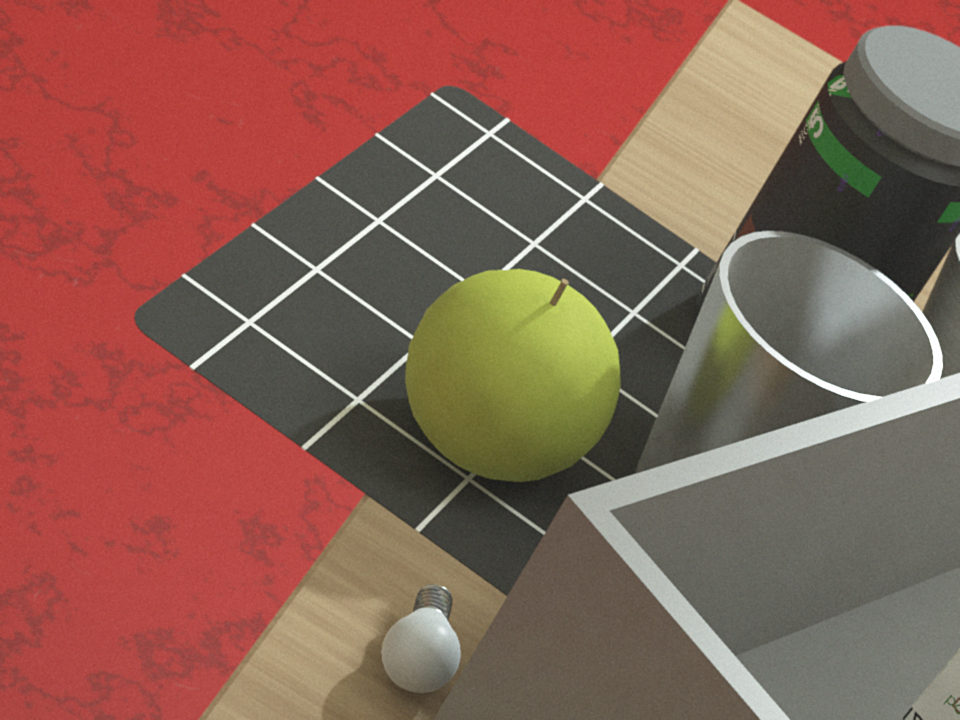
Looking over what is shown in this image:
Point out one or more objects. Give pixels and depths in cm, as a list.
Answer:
- bulb (423, 644): 82.0 cm

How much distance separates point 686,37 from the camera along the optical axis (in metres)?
2.723

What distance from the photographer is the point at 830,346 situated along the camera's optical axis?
956 mm

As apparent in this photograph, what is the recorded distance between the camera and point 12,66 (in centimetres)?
222.4

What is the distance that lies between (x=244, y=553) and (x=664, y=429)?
100.7 cm

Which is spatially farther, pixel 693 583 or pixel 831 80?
pixel 831 80

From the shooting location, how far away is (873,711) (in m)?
0.914

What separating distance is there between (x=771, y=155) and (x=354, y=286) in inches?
10.49

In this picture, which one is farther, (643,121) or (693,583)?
(643,121)

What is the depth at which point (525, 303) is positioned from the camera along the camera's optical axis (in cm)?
89.3

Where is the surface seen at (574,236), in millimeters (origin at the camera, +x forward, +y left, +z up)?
(1059, -38, 49)

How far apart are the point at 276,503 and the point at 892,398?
1.155 m

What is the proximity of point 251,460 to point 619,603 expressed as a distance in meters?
1.265

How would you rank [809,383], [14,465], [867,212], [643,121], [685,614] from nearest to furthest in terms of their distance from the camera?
[685,614] → [809,383] → [867,212] → [643,121] → [14,465]

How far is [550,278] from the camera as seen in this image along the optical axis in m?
0.915

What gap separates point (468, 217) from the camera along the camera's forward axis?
103.9cm

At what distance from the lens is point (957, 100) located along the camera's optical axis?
0.970 m

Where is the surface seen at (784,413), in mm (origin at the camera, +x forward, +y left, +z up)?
(888, -102, -18)
